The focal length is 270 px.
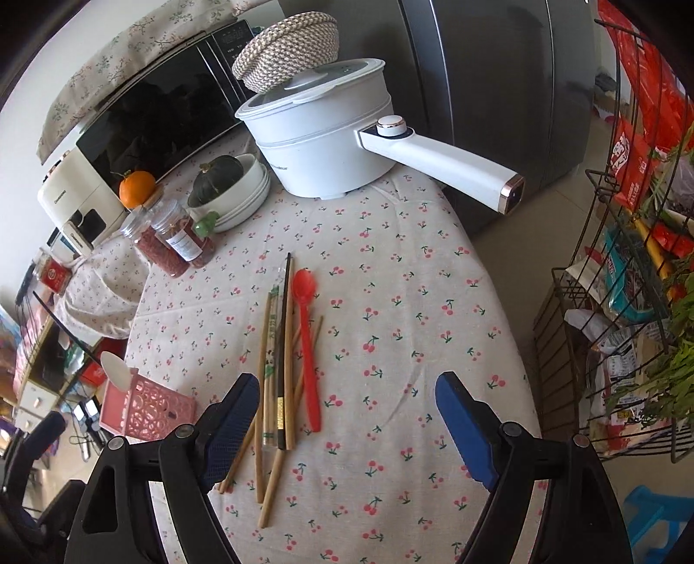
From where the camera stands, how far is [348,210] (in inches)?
14.50

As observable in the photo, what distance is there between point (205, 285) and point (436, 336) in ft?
1.13

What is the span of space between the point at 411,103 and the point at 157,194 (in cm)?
51.2

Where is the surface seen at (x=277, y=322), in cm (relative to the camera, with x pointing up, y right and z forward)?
(-1.9, -8.3, 30.2)

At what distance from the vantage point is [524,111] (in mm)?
372

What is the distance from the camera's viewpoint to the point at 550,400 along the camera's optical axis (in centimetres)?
33.5

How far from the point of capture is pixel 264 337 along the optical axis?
0.956ft

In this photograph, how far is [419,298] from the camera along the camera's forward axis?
0.882ft

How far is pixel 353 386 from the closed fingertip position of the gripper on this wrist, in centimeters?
11.9

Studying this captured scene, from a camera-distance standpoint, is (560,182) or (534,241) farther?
(560,182)

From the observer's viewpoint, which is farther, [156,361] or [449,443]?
[156,361]

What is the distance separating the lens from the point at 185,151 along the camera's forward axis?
17.21 inches

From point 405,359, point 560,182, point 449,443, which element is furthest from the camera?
point 560,182

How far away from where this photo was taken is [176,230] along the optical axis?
0.34 meters

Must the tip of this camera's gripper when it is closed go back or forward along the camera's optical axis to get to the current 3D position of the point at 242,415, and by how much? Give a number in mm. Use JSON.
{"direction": "back", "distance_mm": 36}

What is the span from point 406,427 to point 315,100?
35.1 cm

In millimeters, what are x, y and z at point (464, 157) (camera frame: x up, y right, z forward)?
(140, 109, 208)

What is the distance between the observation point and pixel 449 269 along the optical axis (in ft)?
0.90

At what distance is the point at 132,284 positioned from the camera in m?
0.57

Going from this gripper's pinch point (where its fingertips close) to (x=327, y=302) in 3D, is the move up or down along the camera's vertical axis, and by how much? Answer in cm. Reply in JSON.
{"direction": "up", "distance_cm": 4.0}

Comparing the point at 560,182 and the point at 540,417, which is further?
the point at 560,182

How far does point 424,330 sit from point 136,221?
43.7 cm

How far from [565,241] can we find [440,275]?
61.4 cm

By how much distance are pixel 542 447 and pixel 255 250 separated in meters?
0.40

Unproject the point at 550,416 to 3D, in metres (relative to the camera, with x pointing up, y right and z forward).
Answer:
(-0.184, 0.335, 0.322)

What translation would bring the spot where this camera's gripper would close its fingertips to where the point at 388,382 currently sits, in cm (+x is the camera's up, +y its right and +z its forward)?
(-3.3, 3.5, 10.5)

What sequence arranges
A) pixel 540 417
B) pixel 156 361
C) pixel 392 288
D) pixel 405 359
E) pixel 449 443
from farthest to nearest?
pixel 540 417 → pixel 156 361 → pixel 392 288 → pixel 405 359 → pixel 449 443
